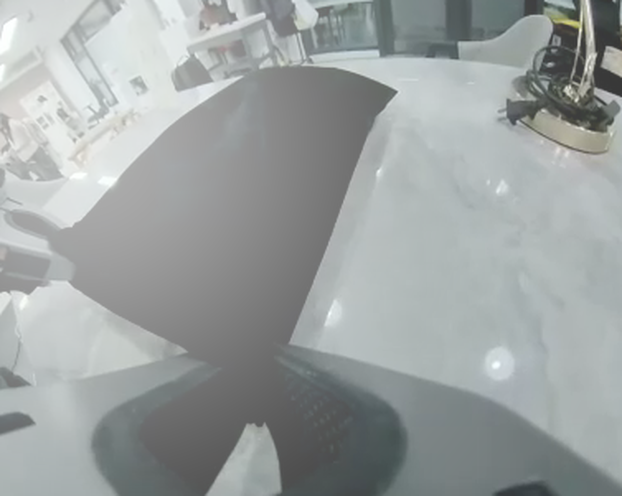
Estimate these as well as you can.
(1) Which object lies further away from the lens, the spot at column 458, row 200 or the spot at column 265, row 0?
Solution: The spot at column 265, row 0.
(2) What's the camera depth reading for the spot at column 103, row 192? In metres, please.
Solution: 0.318 m.
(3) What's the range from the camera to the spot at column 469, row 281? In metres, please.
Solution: 0.155 m.
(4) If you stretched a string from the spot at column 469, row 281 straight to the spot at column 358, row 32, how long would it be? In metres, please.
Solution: 3.261 m.
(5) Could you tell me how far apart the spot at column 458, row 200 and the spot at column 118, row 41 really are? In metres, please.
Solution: 5.297 m.
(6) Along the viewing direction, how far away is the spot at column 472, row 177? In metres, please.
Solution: 0.204 m.
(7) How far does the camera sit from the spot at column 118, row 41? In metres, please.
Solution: 2.564 m.
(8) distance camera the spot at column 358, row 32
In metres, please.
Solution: 2.268 m.
